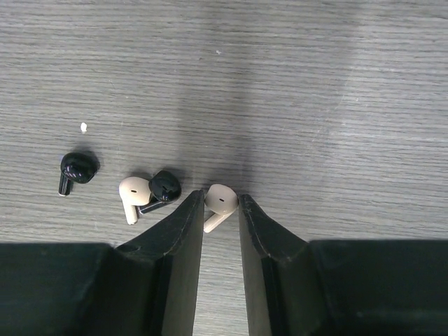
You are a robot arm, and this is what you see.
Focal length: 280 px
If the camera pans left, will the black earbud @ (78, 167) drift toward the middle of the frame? yes
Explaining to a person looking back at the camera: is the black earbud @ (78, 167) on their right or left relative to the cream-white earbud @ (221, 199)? right
